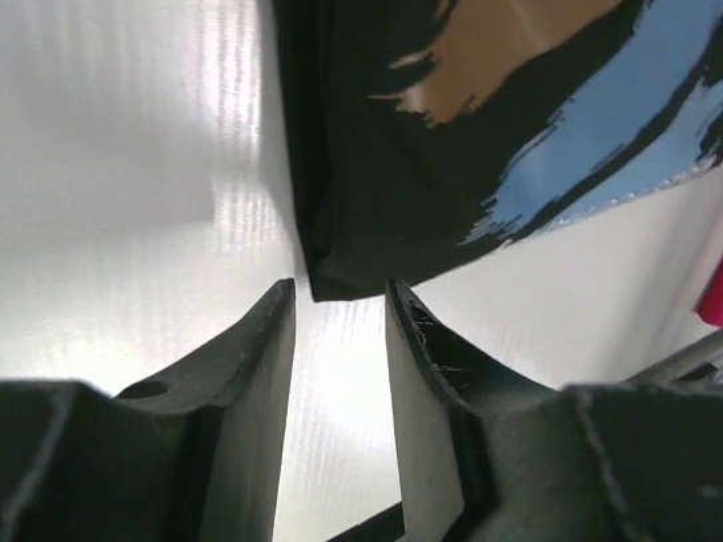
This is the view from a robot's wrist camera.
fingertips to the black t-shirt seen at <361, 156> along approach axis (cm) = 2.8
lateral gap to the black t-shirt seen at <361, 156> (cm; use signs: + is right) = 0.7
